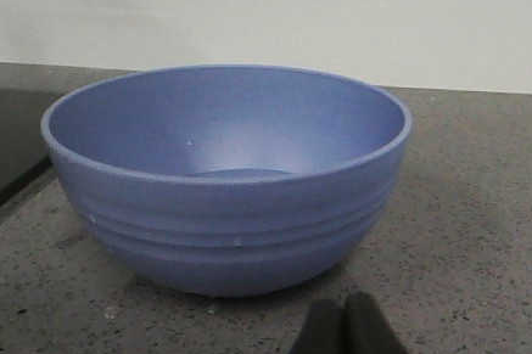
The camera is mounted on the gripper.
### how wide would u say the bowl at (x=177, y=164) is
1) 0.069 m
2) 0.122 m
2)

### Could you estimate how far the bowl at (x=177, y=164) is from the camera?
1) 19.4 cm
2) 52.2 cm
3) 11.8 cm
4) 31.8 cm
4)

